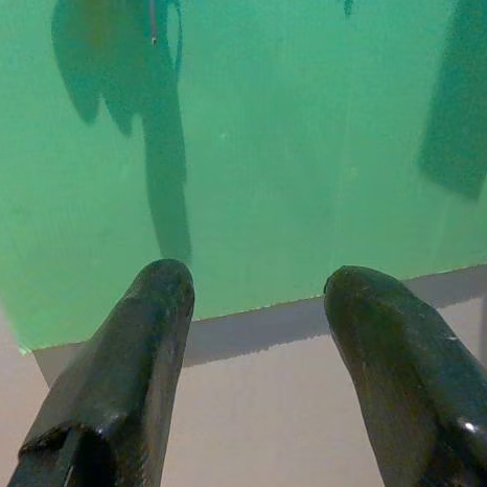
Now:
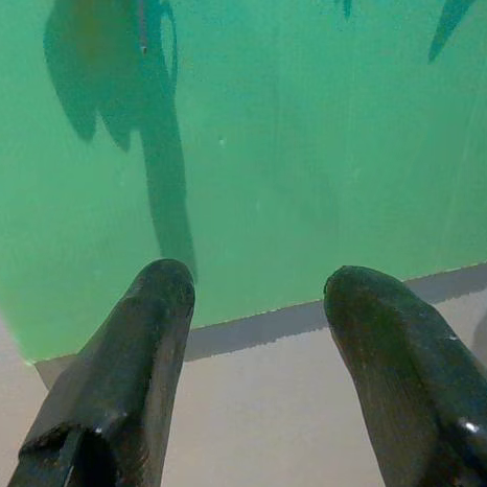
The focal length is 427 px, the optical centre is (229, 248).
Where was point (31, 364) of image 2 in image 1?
[29, 351]
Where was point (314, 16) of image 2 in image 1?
[316, 14]
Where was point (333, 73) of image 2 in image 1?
[334, 71]
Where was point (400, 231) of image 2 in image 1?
[397, 232]
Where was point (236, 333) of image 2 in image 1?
[231, 329]
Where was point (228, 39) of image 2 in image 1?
[232, 33]
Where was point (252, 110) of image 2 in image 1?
[253, 105]
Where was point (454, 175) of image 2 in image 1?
[451, 177]
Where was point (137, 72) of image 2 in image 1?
[141, 63]
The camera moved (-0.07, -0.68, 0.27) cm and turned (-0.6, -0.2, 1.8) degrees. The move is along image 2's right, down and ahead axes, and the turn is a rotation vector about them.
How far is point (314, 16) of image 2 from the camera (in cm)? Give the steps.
Same point in image 1: (316, 14)
Lens distortion: small
With the camera's turn undone = (316, 14) rotated by (0.6, 0.2, -1.8) degrees = (311, 5)
Parallax in y = 5 - 16 = -11 px
Pixels from centre = 5 - 248 = -243 px
Depth = (focal length × move down - pixels from centre × move ahead) / parallax = (427 × (-0.68) - (-243) × 0.27) / (-11) = (-290.36 - (-65.61)) / (-11) = -224.75 / (-11) = 20.4 cm
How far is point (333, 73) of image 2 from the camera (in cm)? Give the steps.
Same point in image 1: (334, 71)
Lens distortion: small
With the camera's turn undone = (334, 71) rotated by (0.6, 0.2, -1.8) degrees = (330, 62)
Parallax in y = 62 - 73 = -11 px
Pixels from centre = 62 - 248 = -186 px
Depth = (focal length × move down - pixels from centre × move ahead) / parallax = (427 × (-0.68) - (-186) × 0.27) / (-11) = (-290.36 - (-50.22)) / (-11) = -240.14 / (-11) = 21.8 cm
